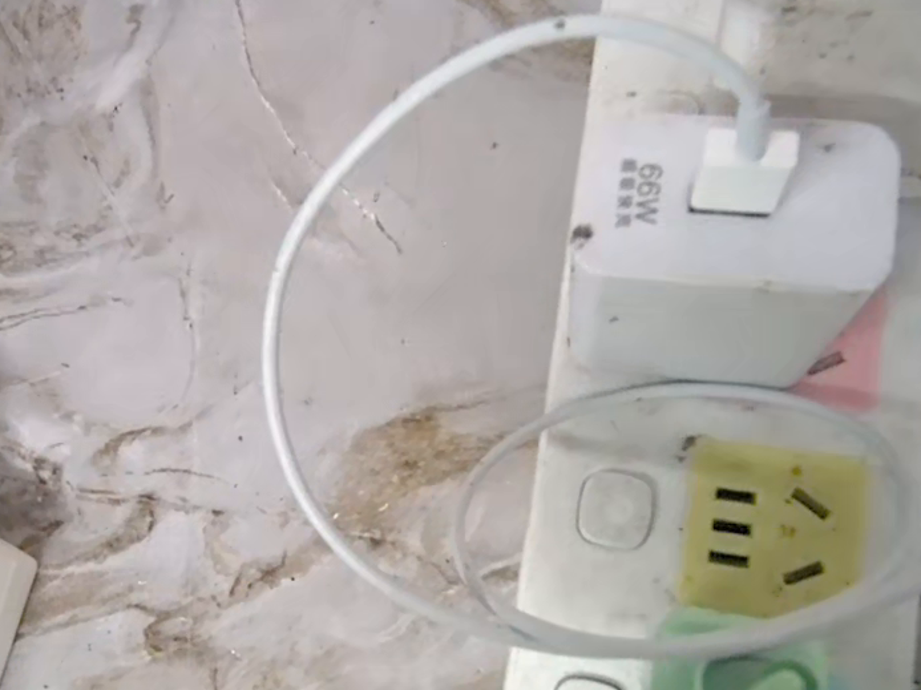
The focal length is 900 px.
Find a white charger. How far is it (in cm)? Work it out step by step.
Location: (727, 255)
Edge pixels: (572, 242), (893, 257)
Apparent size = sqrt((893 - 572)^2 + (257 - 242)^2) = 321 px
Physical size ≈ 4.9 cm
Depth = focal length * physical size / apparent size = 900 * 4.9 / 321 = 13.7 cm
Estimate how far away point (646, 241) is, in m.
0.149
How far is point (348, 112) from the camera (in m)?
0.264
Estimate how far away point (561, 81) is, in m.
0.247
